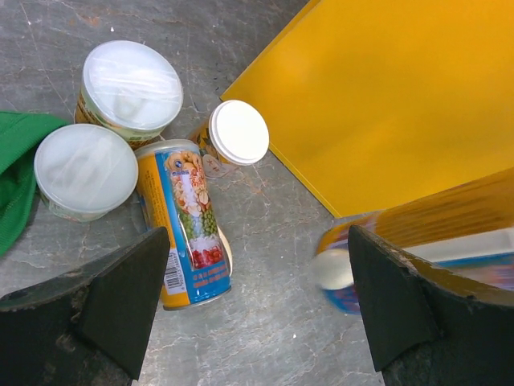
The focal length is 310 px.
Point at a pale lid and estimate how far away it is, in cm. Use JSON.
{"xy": [238, 129], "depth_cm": 30.6}
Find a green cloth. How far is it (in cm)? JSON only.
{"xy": [22, 130], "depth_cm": 23.0}
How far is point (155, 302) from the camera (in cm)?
12.9
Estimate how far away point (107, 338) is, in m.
0.090
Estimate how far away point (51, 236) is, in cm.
26.2
